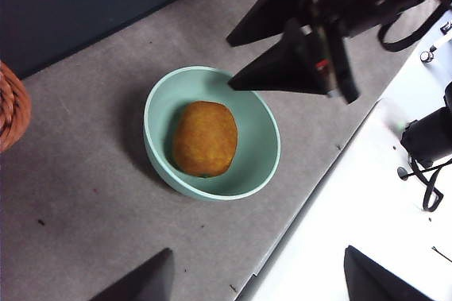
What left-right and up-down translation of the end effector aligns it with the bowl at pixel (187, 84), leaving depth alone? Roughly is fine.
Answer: Translate 66 mm left and 30 mm up.
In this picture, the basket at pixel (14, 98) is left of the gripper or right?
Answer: Looks like left.
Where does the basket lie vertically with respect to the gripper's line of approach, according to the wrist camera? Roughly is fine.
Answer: Just 34 mm up.
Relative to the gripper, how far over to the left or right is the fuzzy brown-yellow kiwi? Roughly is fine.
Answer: I'd say 48 mm left.
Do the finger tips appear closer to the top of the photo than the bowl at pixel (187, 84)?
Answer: No.
